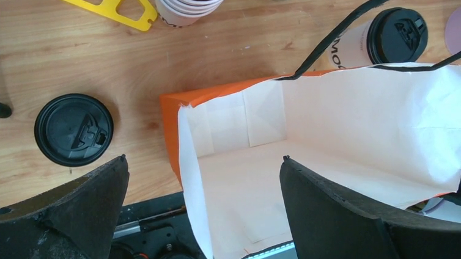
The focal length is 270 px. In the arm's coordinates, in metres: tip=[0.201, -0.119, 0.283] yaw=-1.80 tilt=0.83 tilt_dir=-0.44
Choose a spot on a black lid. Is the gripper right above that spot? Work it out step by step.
Black lid: at (74, 122)
Spot straight below the gripper: (164, 127)
Gap right in the picture ≈ -0.120 m
Gap up in the picture ≈ 0.010 m
Picture right, in the arm's axes = (cos(yaw), sin(yaw)) = (cos(-1.80), sin(-1.80)) = (-0.227, -0.974)
Picture up, in the arm's axes = (-sin(yaw), cos(yaw)) = (0.974, -0.227)
Move = gap right · picture right + gap up · picture up = -0.120 · (-0.227, -0.974) + 0.010 · (0.974, -0.227) = (0.037, 0.115) m
Goal = tip + move = (0.201, -0.119) + (0.037, 0.115) = (0.238, -0.004) m
Length of the move = √(0.037² + 0.115²) = 0.121 m
Lined up (within 0.02 m)? 0.121 ≥ 0.02, so no
